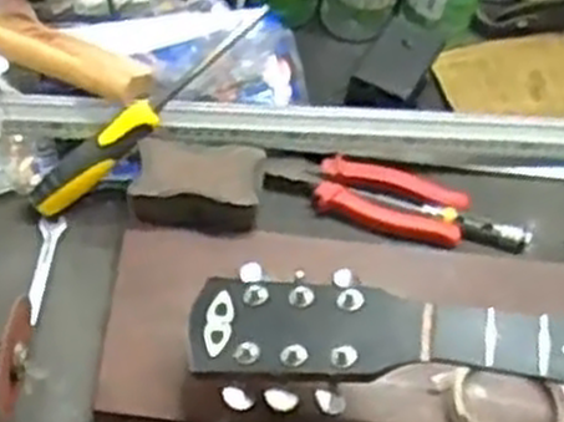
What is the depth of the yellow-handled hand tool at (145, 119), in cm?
82.1
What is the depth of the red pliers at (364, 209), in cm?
85.0
